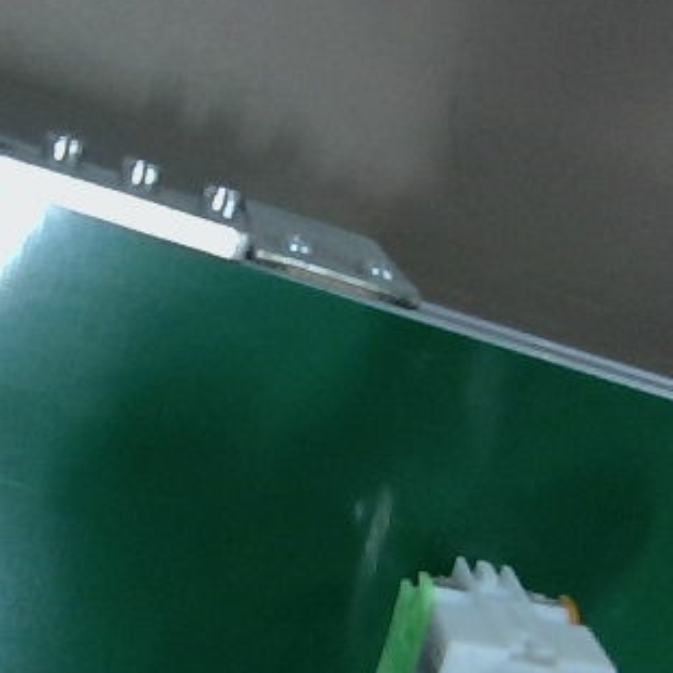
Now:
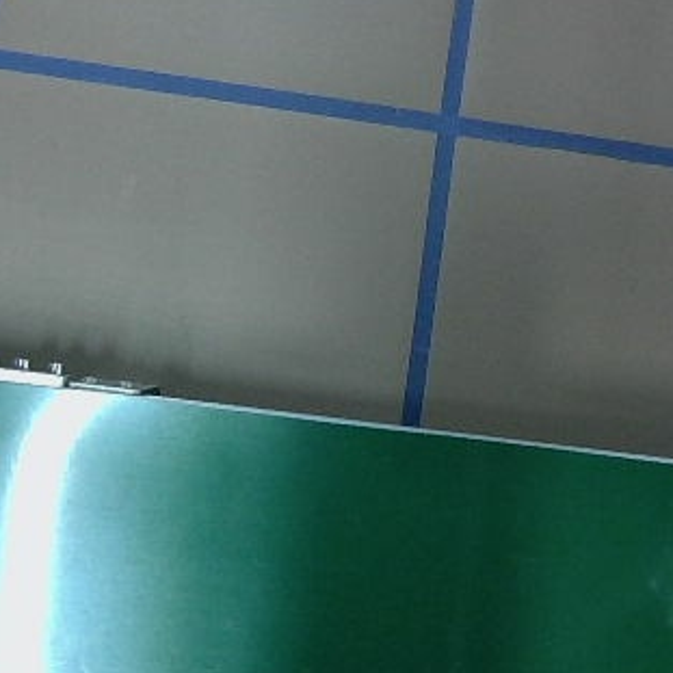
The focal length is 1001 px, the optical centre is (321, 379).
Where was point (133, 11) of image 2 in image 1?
out of view
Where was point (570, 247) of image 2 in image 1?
out of view
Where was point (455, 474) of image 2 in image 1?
out of view
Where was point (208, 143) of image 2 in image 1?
out of view
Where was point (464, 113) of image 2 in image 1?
out of view
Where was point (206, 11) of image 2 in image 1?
out of view
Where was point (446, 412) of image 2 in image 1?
out of view
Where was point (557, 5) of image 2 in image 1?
out of view
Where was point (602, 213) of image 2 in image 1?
out of view
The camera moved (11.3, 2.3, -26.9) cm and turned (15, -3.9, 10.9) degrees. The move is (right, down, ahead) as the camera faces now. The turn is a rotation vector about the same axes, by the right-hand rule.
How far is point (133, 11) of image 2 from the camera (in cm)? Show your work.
Match in image 1: out of view, so can't triangulate
Estimated depth ≈ 51.6 cm
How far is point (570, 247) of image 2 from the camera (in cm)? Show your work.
Match in image 1: out of view, so can't triangulate
Estimated depth ≈ 52.7 cm
